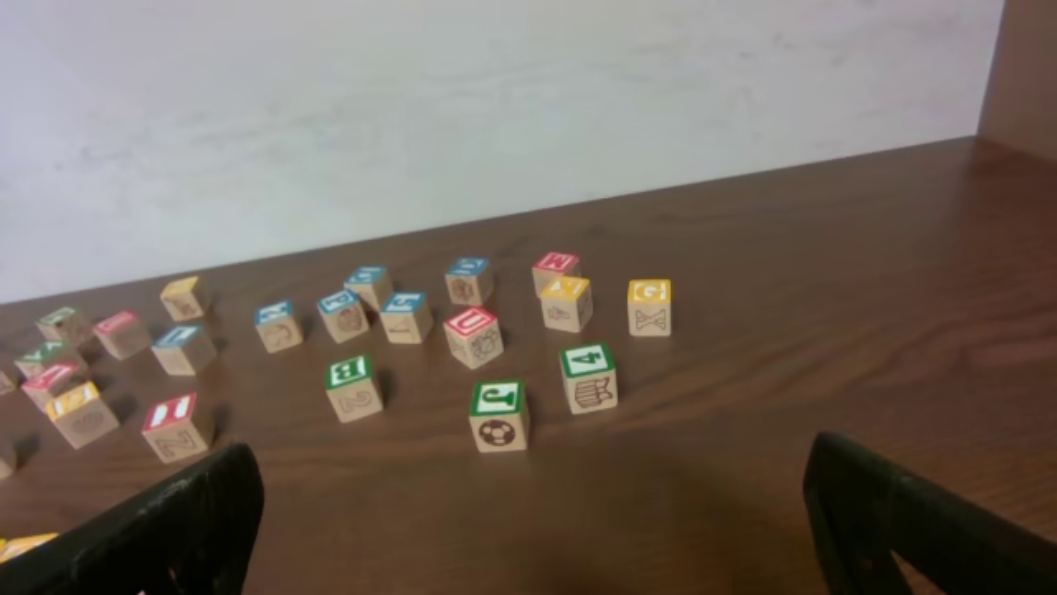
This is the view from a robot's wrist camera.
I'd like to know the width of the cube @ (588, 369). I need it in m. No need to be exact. 0.03
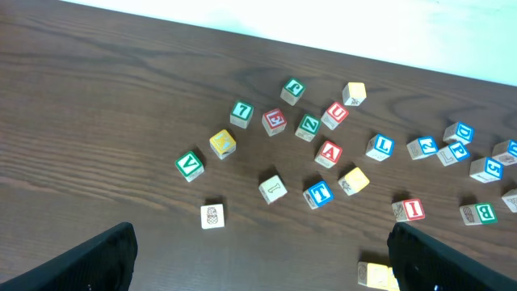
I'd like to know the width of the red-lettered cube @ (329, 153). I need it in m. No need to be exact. 0.03
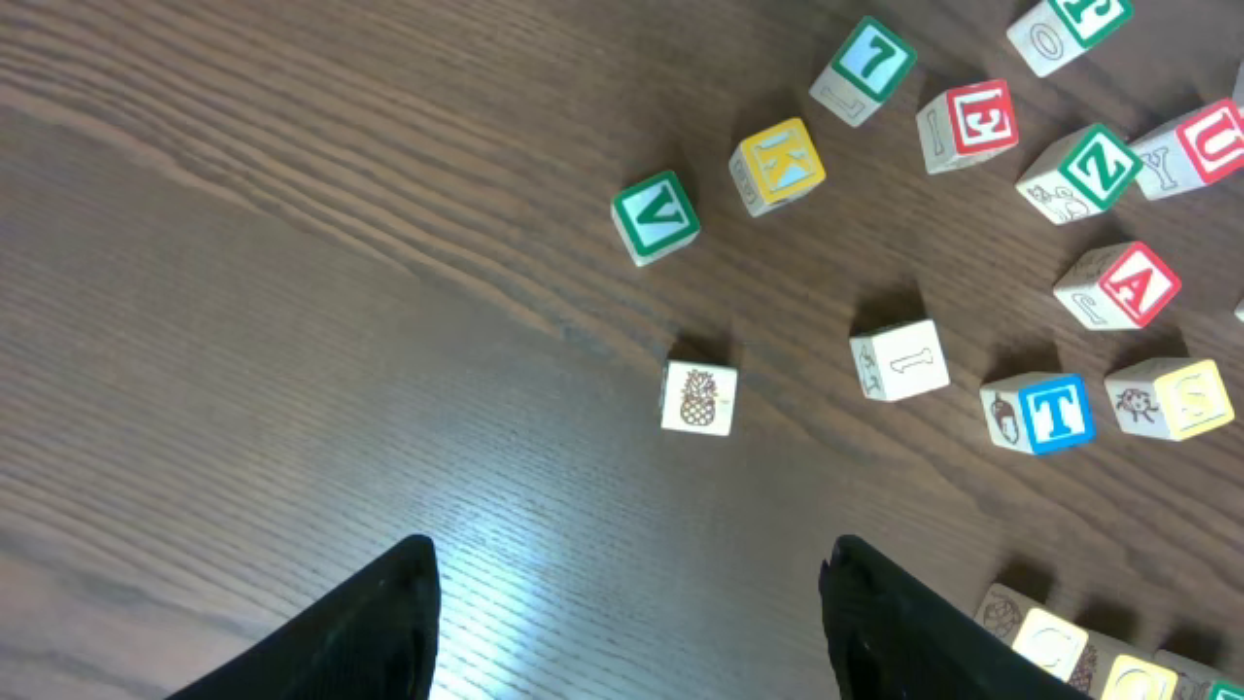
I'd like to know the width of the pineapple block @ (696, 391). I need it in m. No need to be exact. 0.03
